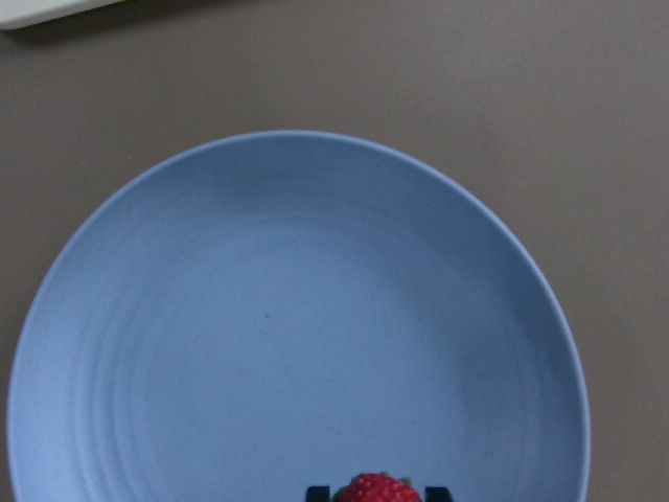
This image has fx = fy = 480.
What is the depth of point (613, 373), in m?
0.198
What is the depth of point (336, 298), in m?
0.213
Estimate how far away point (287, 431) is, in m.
0.209
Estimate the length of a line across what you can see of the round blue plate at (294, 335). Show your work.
Actual size ≈ 21.3 cm
Opposite edges: (27, 316), (563, 316)
Size in the image = 563 - 27 = 536 px
